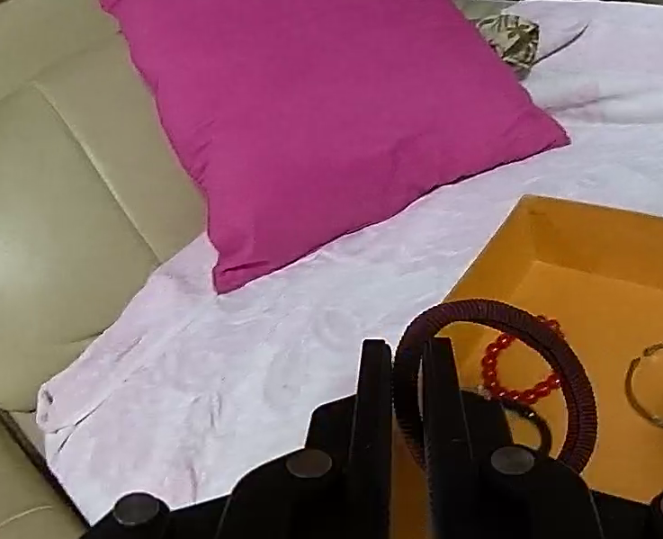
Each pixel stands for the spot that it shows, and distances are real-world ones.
[request] Please compute the straight-line distance between the spot at (10, 181) and the spot at (56, 404). Answer in a sentence.
[reply] The real-world distance between the spot at (10, 181) and the spot at (56, 404) is approximately 218 mm.
[request] At what distance from the camera does the spot at (368, 150) appear? Answer in a sentence.
[reply] The camera sees the spot at (368, 150) at a depth of 481 mm.
[request] what is distance of the spot at (540, 494) to the camera
Answer in a sentence.
[reply] Looking through the camera, the spot at (540, 494) is about 67 mm away.
[request] What's the z-distance of the spot at (145, 293) from the camera? Answer in a sentence.
[reply] The distance between the lens and the spot at (145, 293) is 506 mm.
[request] Estimate depth: the spot at (56, 404). Answer in a sentence.
[reply] The range from the camera to the spot at (56, 404) is 448 mm.
[request] What is the true 3D distance from the spot at (630, 451) to the spot at (145, 293)? Answer in a sentence.
[reply] The distance of the spot at (630, 451) from the spot at (145, 293) is about 424 mm.
[request] distance the spot at (540, 494) and the spot at (646, 199)
Answer in a sentence.
[reply] distance from the spot at (540, 494) to the spot at (646, 199) is roughly 440 mm
